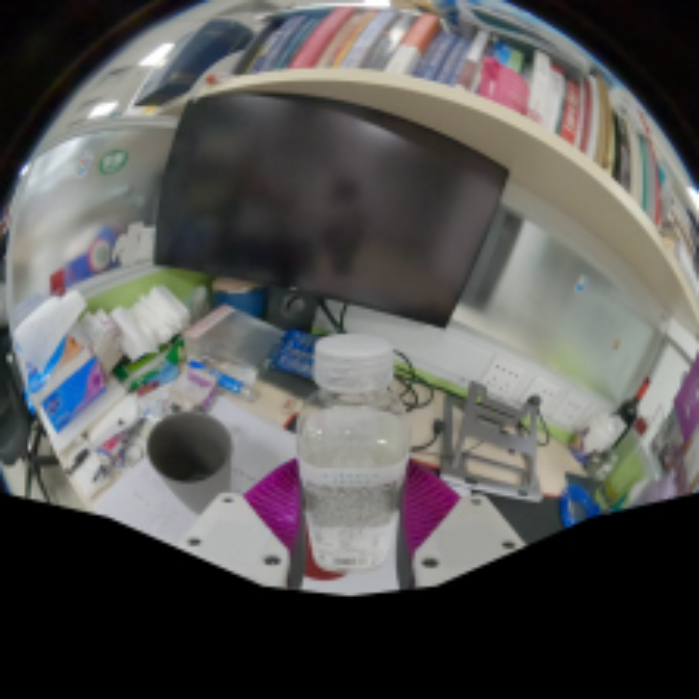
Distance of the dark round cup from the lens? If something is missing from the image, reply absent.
Around 30.7 cm.
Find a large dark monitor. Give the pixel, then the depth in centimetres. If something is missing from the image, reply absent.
x=326, y=201, 44.8 cm
